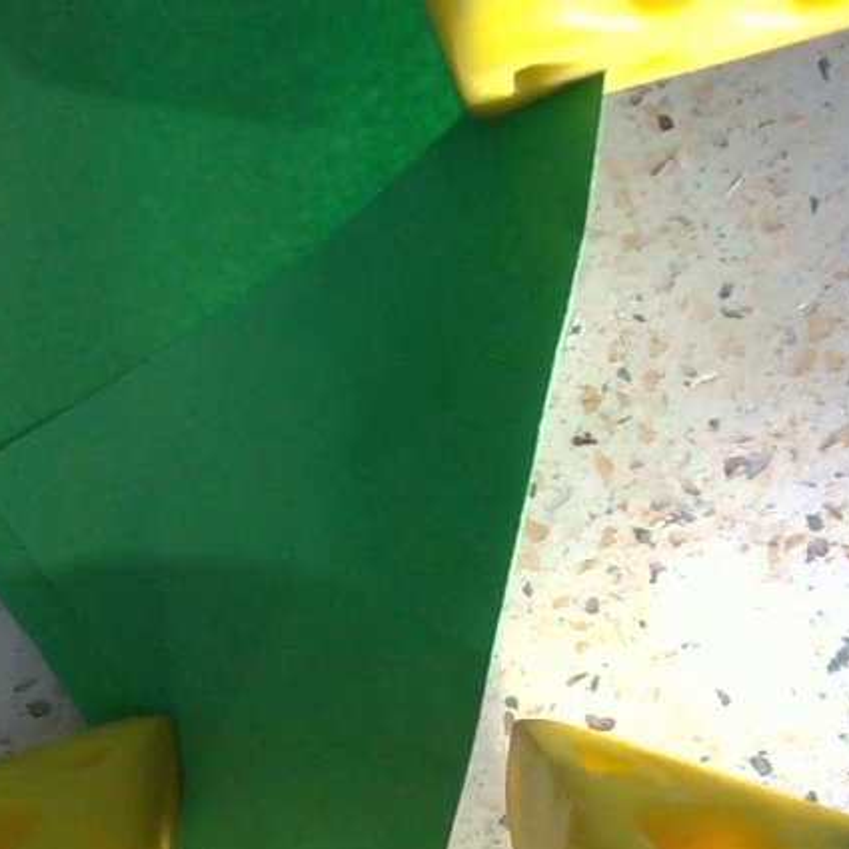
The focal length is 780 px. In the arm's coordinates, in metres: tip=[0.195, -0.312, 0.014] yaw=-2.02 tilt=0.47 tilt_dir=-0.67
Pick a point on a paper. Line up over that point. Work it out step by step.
Paper: pixel (340, 840)
Going straight down, the gripper lands at: (336, 752)
Gap right in the image ≈ 0.000 m
Gap up in the image ≈ -0.011 m
Image right, in the arm's axes = (cos(yaw), sin(yaw)) = (cos(-2.02), sin(-2.02)) = (-0.434, -0.901)
Image up, in the arm's axes = (-sin(yaw), cos(yaw)) = (0.901, -0.434)
Move = gap right * image right + gap up * image up = 0.000 * (-0.434, -0.901) + (-0.011) * (0.901, -0.434) = (-0.010, 0.005) m
Goal = tip + move = (0.195, -0.312) + (-0.010, 0.005) = (0.185, -0.307) m
Length of the move = sqrt((-0.010)^2 + 0.005^2) = 0.011 m
Lined up before moving (within 0.02 m)? 0.011 < 0.02, so yes
